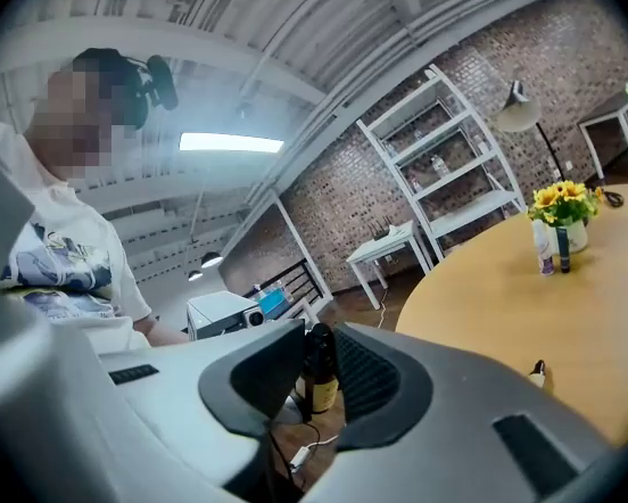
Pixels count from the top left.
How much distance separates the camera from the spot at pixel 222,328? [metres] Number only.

0.17

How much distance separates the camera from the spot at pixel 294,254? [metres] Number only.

3.85

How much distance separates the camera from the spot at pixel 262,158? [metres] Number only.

2.93

